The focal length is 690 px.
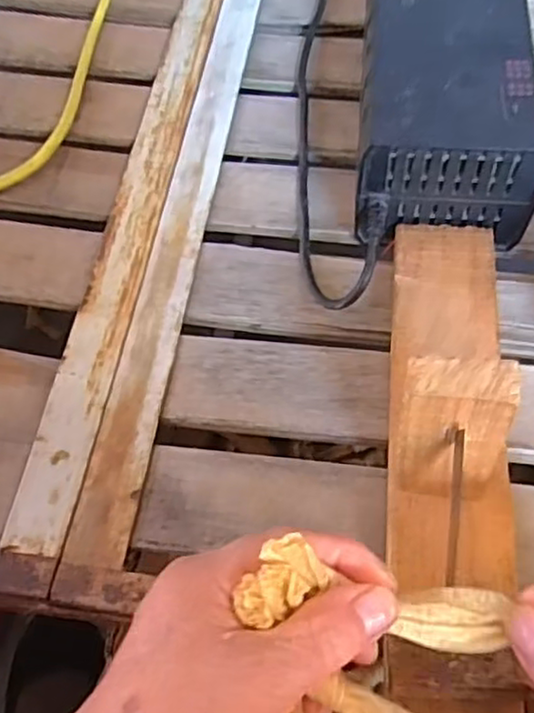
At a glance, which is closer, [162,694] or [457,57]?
[162,694]

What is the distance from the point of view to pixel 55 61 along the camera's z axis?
0.553 meters

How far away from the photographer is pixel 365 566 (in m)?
0.259

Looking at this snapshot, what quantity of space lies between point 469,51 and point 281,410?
0.244 metres

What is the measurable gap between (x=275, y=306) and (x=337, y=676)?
9.40 inches

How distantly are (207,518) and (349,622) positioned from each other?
145 mm

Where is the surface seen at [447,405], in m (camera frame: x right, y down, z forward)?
(0.069, 0.019, 0.265)

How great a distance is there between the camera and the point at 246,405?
0.399m

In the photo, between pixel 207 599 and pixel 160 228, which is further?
pixel 160 228

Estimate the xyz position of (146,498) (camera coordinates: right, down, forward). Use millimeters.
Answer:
(-65, 77, 376)

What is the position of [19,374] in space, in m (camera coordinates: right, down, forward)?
(-0.152, 0.011, 0.427)

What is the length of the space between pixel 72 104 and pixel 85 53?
0.059 meters

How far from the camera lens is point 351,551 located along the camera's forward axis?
10.29 inches

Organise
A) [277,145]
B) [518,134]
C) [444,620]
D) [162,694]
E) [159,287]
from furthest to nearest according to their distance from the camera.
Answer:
1. [277,145]
2. [159,287]
3. [518,134]
4. [444,620]
5. [162,694]

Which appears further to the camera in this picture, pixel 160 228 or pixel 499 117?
pixel 160 228

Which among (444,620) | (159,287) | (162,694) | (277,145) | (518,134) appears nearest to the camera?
(162,694)

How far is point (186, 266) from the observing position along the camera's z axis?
0.451m

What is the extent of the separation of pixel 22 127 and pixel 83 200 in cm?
9.5

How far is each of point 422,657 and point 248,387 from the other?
0.573 ft

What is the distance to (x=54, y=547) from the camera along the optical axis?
0.364 m

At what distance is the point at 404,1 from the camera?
0.444 m

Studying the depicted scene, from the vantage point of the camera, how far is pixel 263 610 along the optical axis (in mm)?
234

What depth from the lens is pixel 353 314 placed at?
424 mm
